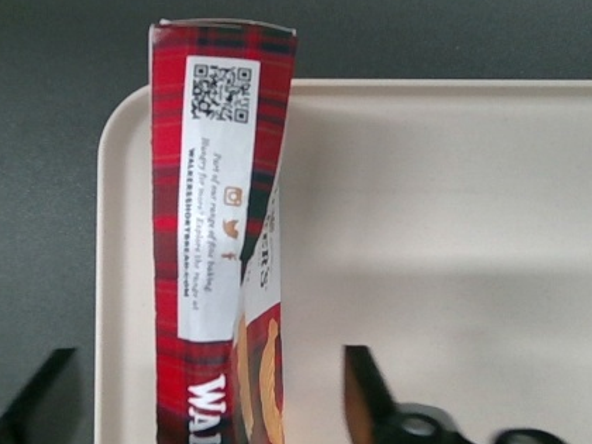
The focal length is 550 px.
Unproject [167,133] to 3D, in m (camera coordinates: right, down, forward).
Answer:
(-0.029, -0.020, 0.121)

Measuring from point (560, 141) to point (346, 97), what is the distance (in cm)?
10.0

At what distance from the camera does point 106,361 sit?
23.5 centimetres

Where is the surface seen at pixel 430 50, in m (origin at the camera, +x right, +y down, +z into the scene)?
(0.062, -0.080, 0.254)

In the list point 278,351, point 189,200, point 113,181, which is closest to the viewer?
point 189,200

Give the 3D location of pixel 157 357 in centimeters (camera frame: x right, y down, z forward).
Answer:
(-3.2, 3.1, 12.5)

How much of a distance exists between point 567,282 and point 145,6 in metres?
0.230

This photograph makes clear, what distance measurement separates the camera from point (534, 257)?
0.258m

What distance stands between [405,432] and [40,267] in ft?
0.613

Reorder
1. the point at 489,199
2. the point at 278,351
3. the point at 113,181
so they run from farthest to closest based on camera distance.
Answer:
1. the point at 489,199
2. the point at 113,181
3. the point at 278,351

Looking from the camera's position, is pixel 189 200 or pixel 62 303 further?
pixel 62 303

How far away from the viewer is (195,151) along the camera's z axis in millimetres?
120

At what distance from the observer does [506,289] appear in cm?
25.7

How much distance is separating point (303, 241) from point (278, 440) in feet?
0.293

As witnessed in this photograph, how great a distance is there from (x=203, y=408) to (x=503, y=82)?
0.204 metres

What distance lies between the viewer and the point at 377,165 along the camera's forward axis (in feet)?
0.825

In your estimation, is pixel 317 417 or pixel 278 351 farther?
pixel 317 417

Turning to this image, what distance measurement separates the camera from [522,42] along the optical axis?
25.8 centimetres

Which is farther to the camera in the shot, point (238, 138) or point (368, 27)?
point (368, 27)

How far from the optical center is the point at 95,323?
24.1cm

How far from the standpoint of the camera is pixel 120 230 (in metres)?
0.238

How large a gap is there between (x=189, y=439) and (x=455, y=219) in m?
0.169

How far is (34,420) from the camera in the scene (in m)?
0.117
